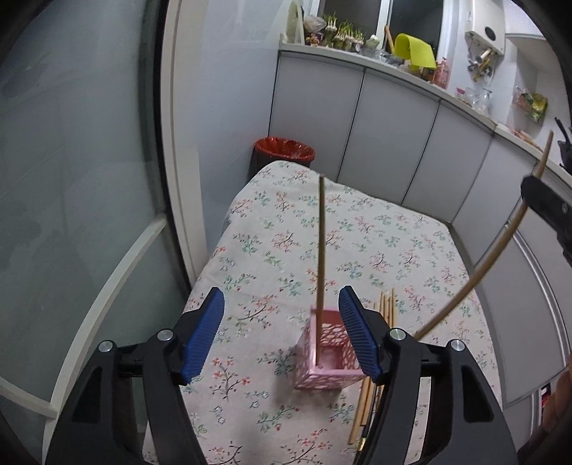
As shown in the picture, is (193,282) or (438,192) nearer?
(193,282)

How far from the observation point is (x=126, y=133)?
0.490 ft

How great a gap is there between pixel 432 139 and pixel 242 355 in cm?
116.7

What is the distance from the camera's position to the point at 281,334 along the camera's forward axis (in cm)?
28.8

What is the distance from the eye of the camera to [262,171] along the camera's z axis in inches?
21.39

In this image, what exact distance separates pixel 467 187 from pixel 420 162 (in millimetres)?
365

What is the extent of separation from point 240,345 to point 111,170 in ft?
0.84

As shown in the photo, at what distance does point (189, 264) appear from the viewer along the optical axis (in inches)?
12.73

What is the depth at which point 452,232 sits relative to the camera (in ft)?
3.49

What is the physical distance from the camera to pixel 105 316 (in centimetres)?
14.8

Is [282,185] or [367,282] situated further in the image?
[282,185]

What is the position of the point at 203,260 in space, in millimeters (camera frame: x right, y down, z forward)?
(-141, 43, 377)

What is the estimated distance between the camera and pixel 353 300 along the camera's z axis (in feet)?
0.32

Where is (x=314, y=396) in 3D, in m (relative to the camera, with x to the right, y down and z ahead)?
(0.040, 0.202, 0.223)

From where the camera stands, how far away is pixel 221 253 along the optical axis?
35.2 centimetres

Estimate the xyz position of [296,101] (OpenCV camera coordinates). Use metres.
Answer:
(0.068, -0.636, 0.895)

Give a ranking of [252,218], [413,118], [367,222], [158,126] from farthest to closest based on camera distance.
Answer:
[413,118]
[367,222]
[252,218]
[158,126]

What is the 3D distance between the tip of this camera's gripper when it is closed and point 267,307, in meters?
0.20

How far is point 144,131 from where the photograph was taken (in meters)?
0.17

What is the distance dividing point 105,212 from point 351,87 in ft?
3.37

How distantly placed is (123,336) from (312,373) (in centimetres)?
21.1

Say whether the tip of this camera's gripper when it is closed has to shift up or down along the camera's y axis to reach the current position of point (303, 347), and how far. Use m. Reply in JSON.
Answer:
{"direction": "down", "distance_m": 0.087}

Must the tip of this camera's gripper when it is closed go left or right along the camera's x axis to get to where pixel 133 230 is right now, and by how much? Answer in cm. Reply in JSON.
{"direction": "left", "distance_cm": 16.0}

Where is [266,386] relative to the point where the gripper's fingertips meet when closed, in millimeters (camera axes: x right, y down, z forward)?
(-19, 151, 97)

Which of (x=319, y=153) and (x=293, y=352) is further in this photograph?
(x=319, y=153)

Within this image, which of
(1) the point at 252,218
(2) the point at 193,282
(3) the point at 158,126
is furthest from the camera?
(1) the point at 252,218

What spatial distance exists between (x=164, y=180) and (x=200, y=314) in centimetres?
18.2
